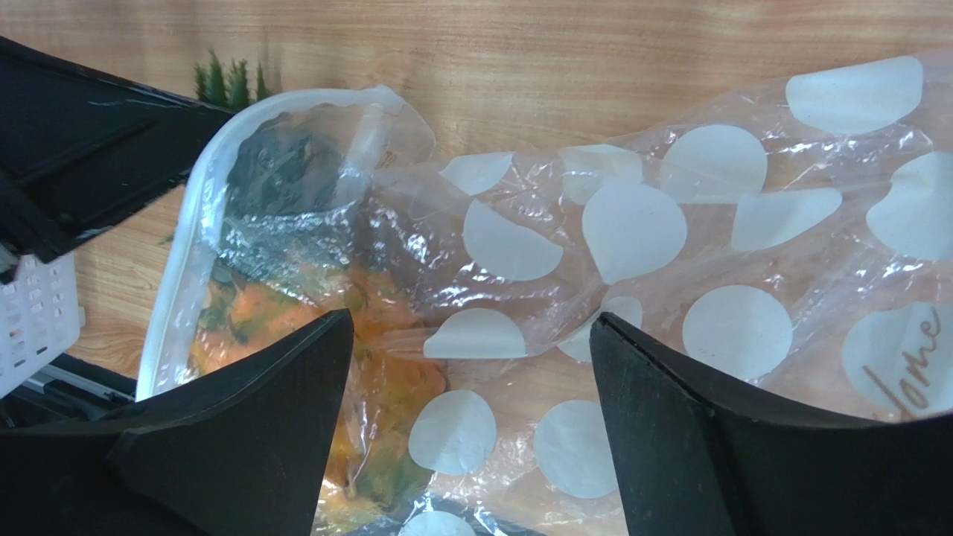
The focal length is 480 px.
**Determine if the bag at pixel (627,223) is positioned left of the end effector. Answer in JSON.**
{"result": false}

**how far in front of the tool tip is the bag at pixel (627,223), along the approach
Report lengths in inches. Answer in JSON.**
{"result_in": 1.8}

